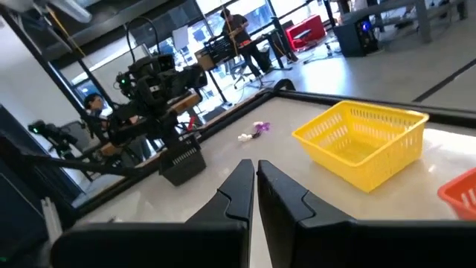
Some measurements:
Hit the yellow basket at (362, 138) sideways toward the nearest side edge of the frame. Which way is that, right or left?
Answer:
right
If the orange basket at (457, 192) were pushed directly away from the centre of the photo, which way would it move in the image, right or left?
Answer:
right
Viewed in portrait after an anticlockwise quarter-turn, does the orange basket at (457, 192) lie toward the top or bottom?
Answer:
top
